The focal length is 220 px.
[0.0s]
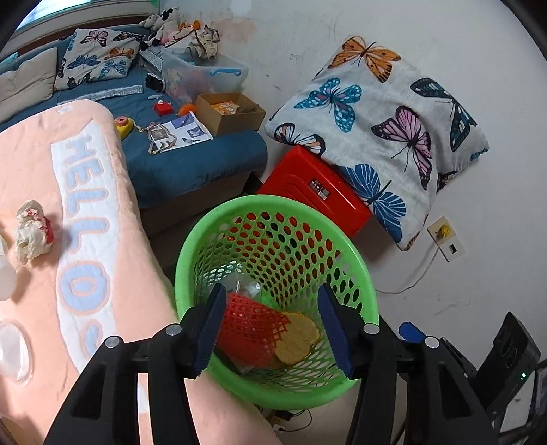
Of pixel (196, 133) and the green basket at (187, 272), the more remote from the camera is pixel (196, 133).
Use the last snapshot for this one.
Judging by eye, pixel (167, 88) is eighty-eight centimetres from the camera.
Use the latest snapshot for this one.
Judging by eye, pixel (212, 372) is fifteen centimetres from the camera.
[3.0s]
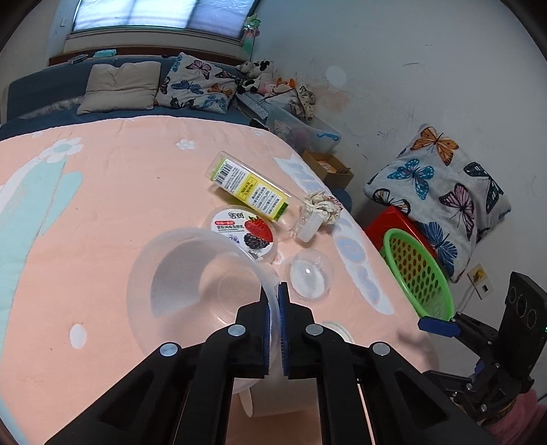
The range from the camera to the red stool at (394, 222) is seventy-four centimetres.
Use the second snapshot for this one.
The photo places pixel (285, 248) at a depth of twenty-eight centimetres.
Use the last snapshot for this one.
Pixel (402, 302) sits thirty centimetres from the camera.
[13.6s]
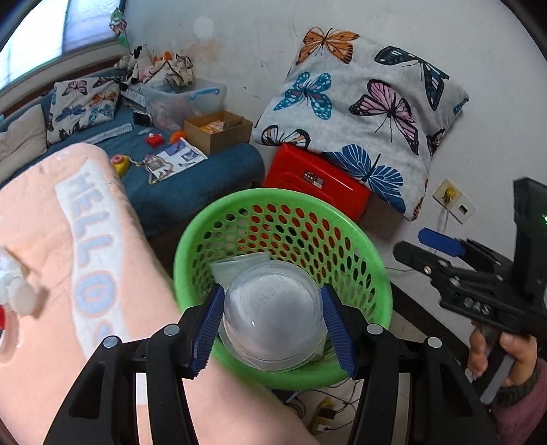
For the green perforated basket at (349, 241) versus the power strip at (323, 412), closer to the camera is the green perforated basket.
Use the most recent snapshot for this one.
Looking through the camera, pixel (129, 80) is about one hundred ten centimetres away.
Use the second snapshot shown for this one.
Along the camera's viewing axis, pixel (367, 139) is one hundred eleven centimetres out.
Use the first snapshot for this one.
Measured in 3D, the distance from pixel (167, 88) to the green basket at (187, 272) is one hundred twelve centimetres.
